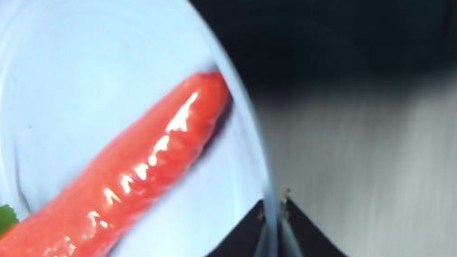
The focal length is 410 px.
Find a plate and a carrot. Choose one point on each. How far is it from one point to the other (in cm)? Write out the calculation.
Plate: at (68, 51), depth ≈ 17.5 cm
Carrot: at (113, 196), depth ≈ 16.3 cm
Difference in the image plane ≈ 6.4 cm
Depth difference = 17.5 − 16.3 = 1.2 cm
Total distance = √(difference in the image plane² + depth difference²) = √(6.4² + 1.2²) = 6.5 cm
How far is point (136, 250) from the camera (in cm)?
17.7
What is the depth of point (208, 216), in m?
0.161
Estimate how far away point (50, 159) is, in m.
0.192
